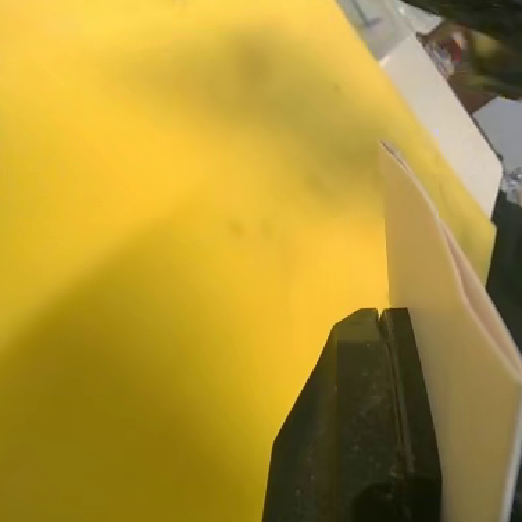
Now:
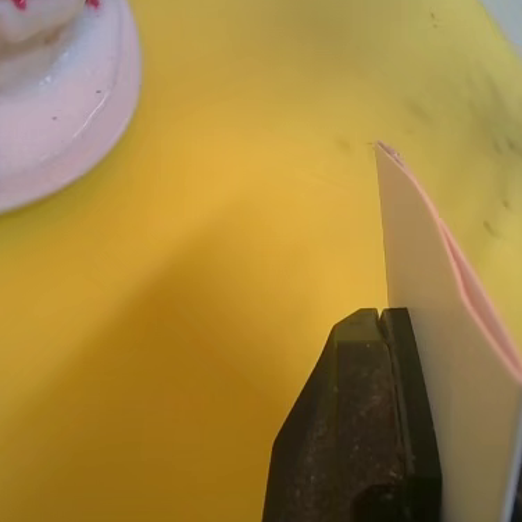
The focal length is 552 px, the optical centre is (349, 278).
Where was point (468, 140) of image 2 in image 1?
[367, 214]
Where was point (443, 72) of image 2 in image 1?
[344, 143]
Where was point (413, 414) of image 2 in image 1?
on the gripper
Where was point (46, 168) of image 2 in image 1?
out of view
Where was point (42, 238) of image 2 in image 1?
out of view
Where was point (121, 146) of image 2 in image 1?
out of view
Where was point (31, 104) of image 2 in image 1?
out of view
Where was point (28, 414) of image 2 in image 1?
out of view
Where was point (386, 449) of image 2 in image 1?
on the gripper
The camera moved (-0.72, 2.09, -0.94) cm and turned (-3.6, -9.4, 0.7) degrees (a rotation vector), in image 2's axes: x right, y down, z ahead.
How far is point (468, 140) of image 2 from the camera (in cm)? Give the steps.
Same point in image 1: (367, 214)
Lens distortion: small
With the camera's turn undone = (367, 214) rotated by (3.6, 9.4, -0.7) degrees = (459, 176)
Parallax in y = 176 - 140 = 36 px
Pixels from centre = 176 - 278 = -102 px
Depth = (focal length · move down - pixels from centre · move ahead) / parallax = (552 · 2.09 - (-102) · (-0.94)) / 36 = (1153.68 - 95.88) / 36 = 1057.8 / 36 = 29.4 cm
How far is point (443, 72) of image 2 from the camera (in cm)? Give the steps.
Same point in image 1: (344, 143)
Lens distortion: small
With the camera's turn undone = (344, 143) rotated by (3.6, 9.4, -0.7) degrees = (434, 103)
Parallax in y = 103 - 72 = 31 px
Pixels from centre = 103 - 278 = -175 px
Depth = (focal length · move down - pixels from centre · move ahead) / parallax = (552 · 2.09 - (-175) · (-0.94)) / 31 = (1153.68 - 164.5) / 31 = 989.18 / 31 = 31.9 cm
